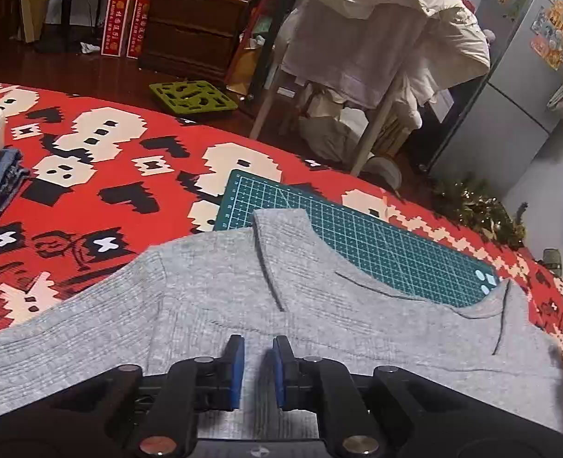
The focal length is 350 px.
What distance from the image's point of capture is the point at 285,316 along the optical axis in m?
0.184

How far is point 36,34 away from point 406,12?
7.229ft

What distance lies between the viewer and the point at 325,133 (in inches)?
56.48

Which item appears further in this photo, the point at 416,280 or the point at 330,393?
the point at 416,280

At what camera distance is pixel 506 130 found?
141.1 centimetres

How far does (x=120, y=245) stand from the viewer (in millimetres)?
194

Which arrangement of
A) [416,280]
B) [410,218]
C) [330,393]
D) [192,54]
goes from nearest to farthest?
[330,393]
[416,280]
[410,218]
[192,54]

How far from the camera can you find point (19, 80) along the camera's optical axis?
120.7cm

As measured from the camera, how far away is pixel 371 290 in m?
0.228

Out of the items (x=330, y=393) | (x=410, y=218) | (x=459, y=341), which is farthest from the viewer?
(x=410, y=218)

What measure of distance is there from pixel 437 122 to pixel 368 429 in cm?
181.0

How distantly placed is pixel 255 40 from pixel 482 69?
104.0 centimetres

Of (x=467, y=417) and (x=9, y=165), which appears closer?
(x=467, y=417)

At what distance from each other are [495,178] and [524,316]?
65.47 inches

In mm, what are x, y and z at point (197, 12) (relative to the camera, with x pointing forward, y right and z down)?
(1390, -381, -1055)

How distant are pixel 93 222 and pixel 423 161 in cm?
172.6

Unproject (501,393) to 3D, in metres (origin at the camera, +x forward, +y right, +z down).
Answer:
(0.195, 0.166, 0.115)

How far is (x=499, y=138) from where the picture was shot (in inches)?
56.99

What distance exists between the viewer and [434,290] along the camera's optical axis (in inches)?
10.57

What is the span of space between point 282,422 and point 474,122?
169.8 cm

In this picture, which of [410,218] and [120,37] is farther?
[120,37]

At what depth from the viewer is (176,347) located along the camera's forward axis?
14.9 centimetres

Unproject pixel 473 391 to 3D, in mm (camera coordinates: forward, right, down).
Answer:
(187, 131, 104)
